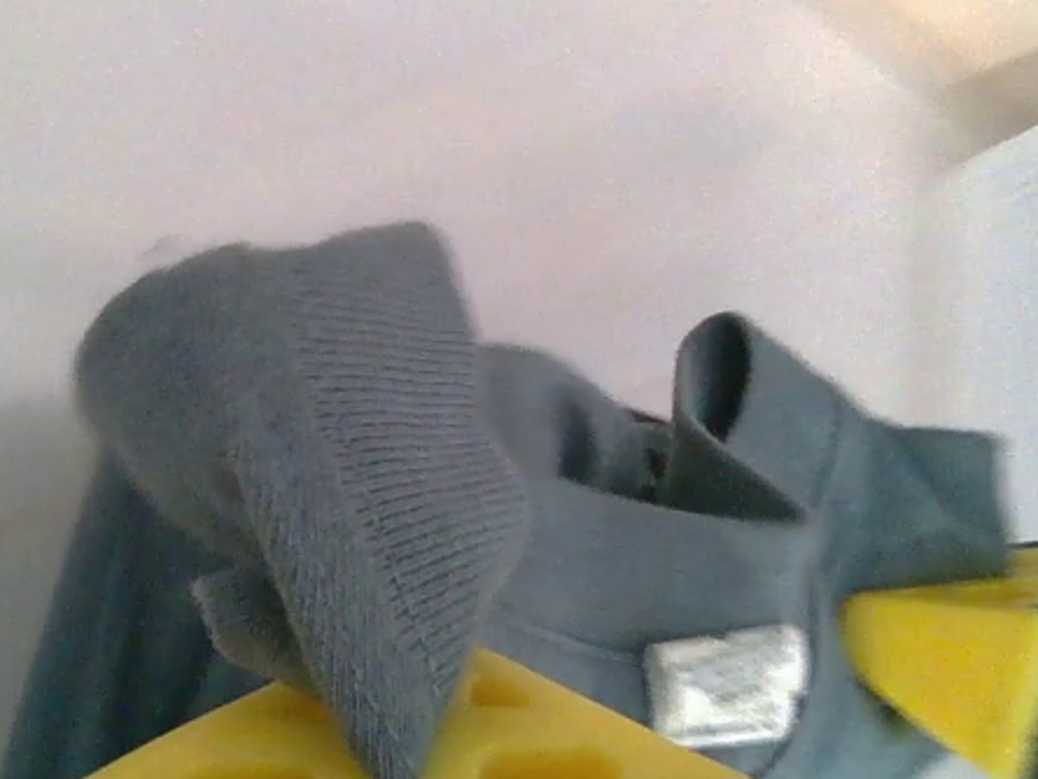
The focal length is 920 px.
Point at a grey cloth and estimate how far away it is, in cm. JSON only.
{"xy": [376, 493], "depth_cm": 7.5}
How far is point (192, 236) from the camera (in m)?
0.24
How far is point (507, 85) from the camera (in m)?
0.33
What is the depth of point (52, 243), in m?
0.22
